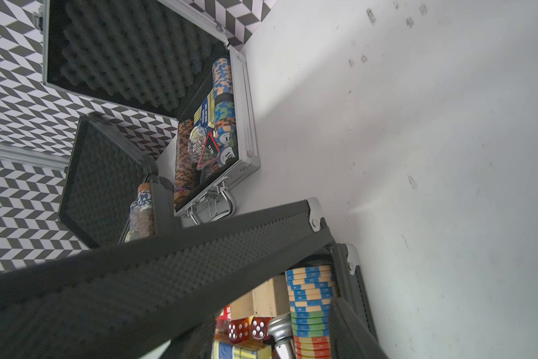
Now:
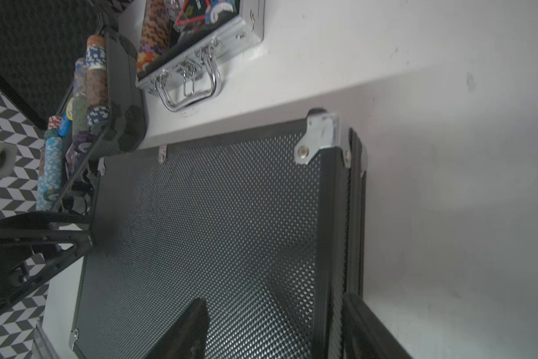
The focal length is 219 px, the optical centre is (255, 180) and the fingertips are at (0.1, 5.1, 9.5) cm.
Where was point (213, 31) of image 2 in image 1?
[223, 173]
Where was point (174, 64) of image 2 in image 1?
[200, 196]
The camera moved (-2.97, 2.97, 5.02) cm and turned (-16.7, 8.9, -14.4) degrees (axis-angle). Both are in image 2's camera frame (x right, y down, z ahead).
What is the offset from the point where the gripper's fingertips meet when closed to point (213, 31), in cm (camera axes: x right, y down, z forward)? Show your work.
In image 1: (223, 173)
Lens distortion: small, but non-square pixels can throw off triangulation
Depth: about 21.5 cm
Right of the camera: about -4.1 cm
Down from the camera: about -13.6 cm
From the fingertips = (right, down, depth) - fingertips = (-4.1, -13.6, 21.5) - (0.1, 5.1, 9.5) = (-4.2, -18.7, 12.0) cm
Between the fingers? no
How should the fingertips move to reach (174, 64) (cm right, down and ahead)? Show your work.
In image 1: (200, 196)
Lens distortion: small, but non-square pixels can throw off triangulation
Depth: about 25.7 cm
Right of the camera: about -9.5 cm
Down from the camera: about -12.8 cm
From the fingertips = (right, down, depth) - fingertips = (-9.5, -12.8, 25.7) - (0.1, 5.1, 9.5) = (-9.6, -17.9, 16.2) cm
Between the fingers? no
